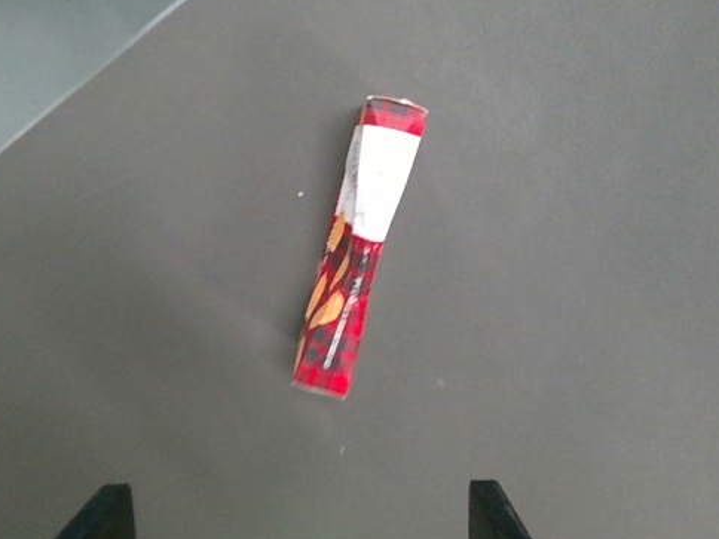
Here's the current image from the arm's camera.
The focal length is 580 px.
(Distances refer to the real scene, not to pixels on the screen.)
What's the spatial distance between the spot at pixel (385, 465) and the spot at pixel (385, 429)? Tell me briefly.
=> Approximately 3.7 centimetres.
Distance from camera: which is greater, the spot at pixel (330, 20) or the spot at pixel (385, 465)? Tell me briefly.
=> The spot at pixel (385, 465) is further away.
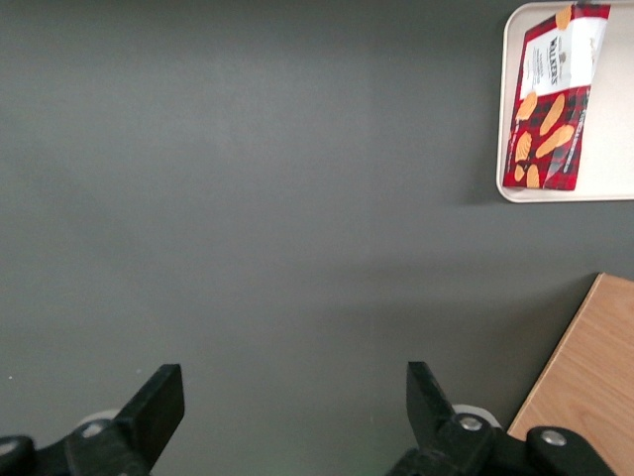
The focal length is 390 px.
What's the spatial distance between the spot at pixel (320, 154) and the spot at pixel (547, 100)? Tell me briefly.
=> Approximately 29.9 centimetres.
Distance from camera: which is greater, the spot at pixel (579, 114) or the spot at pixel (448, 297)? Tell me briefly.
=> The spot at pixel (448, 297) is further away.
